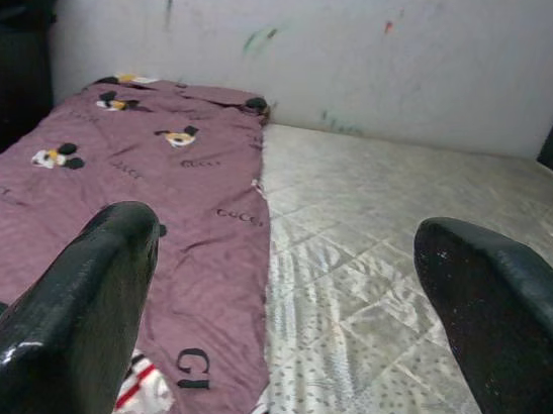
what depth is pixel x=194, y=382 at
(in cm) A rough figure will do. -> Approximately 48 cm
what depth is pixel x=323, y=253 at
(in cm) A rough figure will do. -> Approximately 81 cm
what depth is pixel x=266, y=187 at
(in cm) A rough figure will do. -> Approximately 102 cm
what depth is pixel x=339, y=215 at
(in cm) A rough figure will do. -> Approximately 96 cm
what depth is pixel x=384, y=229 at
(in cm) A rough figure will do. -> Approximately 94 cm
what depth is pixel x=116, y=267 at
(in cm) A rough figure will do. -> Approximately 7 cm
